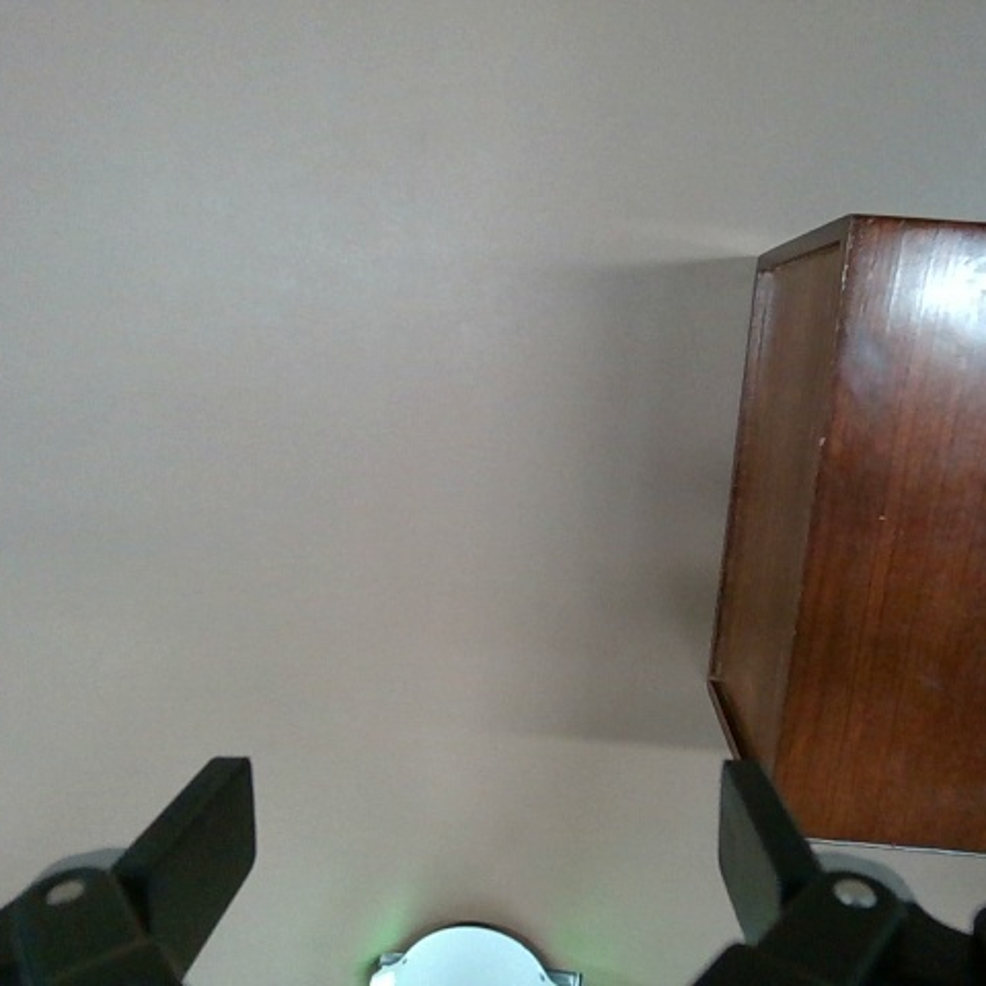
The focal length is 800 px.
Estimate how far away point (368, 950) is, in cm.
73.4
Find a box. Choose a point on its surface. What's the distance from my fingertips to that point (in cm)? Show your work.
Where the fingertips would meet: pixel (486, 802), depth ≈ 16.4 cm
Box: pixel (982, 535), depth ≈ 41.6 cm
Ahead = object depth - fingertip depth = 41.6 - 16.4 = 25.2 cm
Right of the fingertips ≈ 24.5 cm
Down from the fingertips ≈ -4.5 cm
Straight-line distance = √(ahead² + right² + down²) = √(25.2² + 24.5² + (-4.5)²) = 35.4 cm
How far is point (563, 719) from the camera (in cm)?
67.8
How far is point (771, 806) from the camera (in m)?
0.130
